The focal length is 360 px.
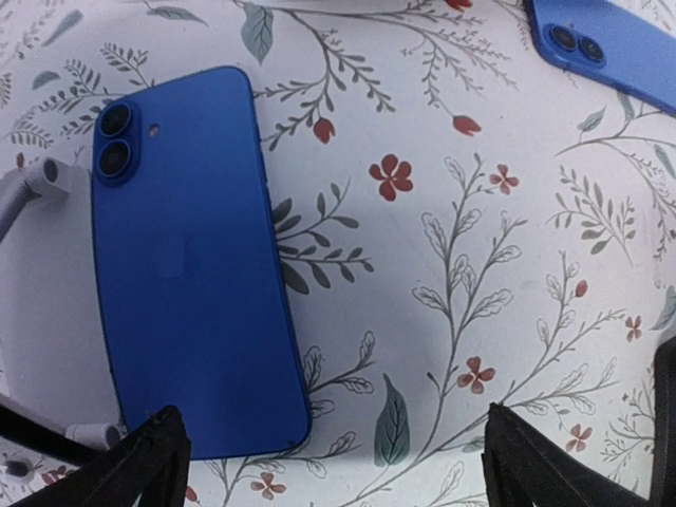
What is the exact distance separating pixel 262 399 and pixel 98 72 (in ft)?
0.549

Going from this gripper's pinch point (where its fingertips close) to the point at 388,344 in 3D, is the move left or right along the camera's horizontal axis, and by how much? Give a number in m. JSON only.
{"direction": "right", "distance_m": 0.018}

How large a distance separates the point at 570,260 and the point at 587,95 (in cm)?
8.6

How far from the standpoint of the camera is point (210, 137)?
0.124 m

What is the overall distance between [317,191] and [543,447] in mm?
107

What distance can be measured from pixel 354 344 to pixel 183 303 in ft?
0.199

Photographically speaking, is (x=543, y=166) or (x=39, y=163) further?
(x=543, y=166)

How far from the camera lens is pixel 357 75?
0.135 m

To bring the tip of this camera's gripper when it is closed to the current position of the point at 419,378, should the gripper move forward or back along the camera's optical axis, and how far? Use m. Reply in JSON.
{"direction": "forward", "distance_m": 0.025}

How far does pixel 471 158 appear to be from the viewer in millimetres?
130

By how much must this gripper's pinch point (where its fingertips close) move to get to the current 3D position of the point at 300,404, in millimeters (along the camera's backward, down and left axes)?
(-18, 0, 12)

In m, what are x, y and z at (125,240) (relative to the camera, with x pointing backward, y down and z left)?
(-0.118, -0.003, 0.078)

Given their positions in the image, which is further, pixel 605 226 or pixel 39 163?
pixel 605 226

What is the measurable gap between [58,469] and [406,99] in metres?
0.225

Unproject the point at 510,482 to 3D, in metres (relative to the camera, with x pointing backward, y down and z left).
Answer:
(-0.077, 0.065, -0.049)

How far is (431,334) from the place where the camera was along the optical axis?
12.1 centimetres

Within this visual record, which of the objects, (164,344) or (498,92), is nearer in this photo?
(164,344)

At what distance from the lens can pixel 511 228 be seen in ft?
0.415

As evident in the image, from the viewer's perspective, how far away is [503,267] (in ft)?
0.408

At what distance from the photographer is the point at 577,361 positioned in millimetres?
119

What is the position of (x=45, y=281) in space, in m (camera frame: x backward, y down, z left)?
(-0.120, 0.014, 0.123)

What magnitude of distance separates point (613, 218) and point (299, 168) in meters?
0.138

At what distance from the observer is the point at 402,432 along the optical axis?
11.6cm

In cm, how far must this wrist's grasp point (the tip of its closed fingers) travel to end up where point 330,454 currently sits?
3.0

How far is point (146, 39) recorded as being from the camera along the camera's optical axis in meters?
0.139
